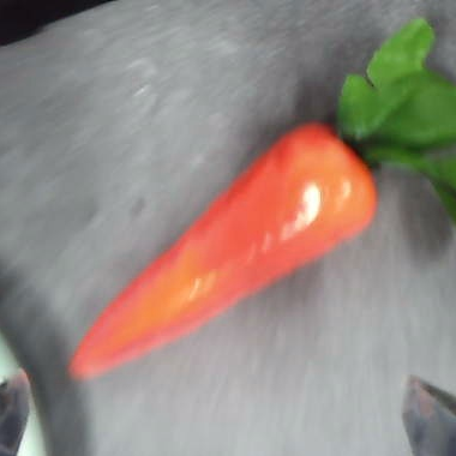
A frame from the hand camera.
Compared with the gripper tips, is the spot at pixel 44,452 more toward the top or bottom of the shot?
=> bottom
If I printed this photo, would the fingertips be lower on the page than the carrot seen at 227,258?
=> yes
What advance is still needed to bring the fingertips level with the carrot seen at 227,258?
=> 6.8 centimeters
